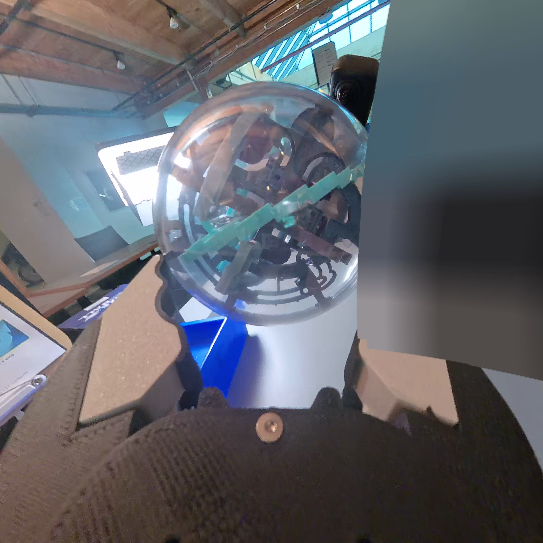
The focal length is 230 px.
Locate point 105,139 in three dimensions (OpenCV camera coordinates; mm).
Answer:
(-3405, -2703, 4668)

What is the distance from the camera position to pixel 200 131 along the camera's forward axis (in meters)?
0.11

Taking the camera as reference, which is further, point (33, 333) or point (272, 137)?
point (33, 333)

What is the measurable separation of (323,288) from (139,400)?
92 millimetres

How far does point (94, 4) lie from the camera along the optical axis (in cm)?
291.1

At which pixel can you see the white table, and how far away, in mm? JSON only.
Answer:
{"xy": [293, 367], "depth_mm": 402}

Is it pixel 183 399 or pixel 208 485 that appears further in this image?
pixel 183 399

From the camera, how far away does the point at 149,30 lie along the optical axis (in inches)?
144.56

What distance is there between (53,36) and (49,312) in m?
4.34

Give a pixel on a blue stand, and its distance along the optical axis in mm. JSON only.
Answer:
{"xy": [217, 346], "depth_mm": 381}

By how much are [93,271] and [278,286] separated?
7.055 ft

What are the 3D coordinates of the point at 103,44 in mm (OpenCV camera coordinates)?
(-2659, -3588, 3597)

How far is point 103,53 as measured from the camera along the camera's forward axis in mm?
3802

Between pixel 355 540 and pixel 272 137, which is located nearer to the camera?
pixel 355 540

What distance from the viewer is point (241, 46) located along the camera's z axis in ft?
14.40

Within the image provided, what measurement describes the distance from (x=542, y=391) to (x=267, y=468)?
39.2 centimetres

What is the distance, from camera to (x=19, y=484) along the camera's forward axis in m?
0.04

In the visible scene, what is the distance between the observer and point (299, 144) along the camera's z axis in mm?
111

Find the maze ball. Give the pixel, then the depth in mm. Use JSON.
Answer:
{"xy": [258, 202], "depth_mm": 111}

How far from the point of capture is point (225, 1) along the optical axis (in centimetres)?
361.1
